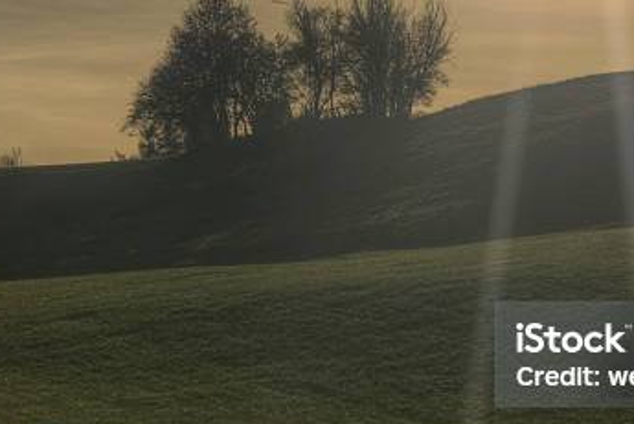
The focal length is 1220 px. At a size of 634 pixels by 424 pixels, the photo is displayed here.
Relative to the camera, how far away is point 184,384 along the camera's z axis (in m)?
45.6

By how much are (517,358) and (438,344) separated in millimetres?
3181

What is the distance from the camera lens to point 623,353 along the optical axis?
45.5 metres

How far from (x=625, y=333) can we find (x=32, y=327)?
89.4ft

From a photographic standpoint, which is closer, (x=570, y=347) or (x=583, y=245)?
(x=570, y=347)

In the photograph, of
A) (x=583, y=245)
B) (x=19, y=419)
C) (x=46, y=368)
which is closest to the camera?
(x=19, y=419)

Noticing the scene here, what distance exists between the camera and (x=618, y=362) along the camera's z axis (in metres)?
45.0

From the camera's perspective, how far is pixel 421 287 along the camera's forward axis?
5726 cm

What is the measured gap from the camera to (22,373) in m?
48.8

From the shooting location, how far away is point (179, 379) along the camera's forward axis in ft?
152

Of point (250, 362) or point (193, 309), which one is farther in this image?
point (193, 309)

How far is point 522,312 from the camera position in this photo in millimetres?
50324

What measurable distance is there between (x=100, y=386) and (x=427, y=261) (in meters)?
25.4

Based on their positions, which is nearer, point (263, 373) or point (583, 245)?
point (263, 373)

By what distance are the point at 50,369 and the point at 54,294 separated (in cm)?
1891

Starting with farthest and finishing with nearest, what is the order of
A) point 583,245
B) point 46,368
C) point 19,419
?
point 583,245, point 46,368, point 19,419

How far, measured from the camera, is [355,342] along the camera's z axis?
49.4 m

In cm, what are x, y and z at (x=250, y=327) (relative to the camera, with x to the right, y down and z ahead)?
(-285, 500, 5306)

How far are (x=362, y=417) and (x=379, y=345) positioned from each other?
8.18 metres

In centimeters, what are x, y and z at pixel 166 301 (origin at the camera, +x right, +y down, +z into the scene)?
(-732, 439, 6011)

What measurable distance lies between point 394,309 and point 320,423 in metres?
14.1

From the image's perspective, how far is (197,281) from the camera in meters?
66.9

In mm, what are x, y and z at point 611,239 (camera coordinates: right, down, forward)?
(15835, 1484, 65125)
